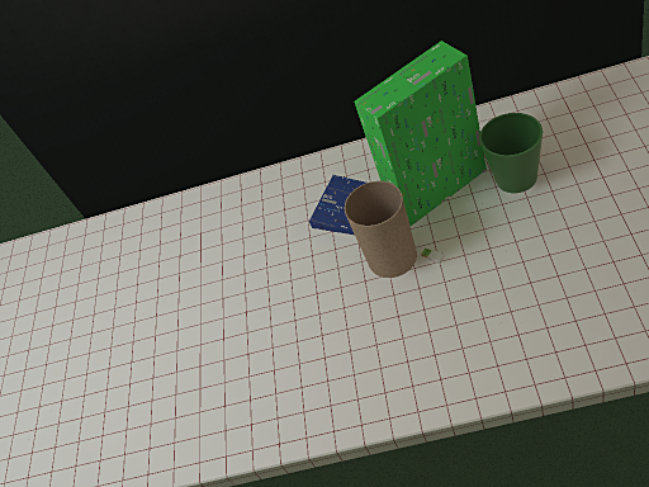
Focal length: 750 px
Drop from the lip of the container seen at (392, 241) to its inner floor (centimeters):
12 centimetres
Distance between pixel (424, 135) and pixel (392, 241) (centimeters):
15 centimetres
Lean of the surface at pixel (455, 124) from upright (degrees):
0 deg
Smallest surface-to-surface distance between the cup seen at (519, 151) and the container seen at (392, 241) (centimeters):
14 centimetres
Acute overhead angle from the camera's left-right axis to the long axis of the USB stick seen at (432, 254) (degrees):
36 deg
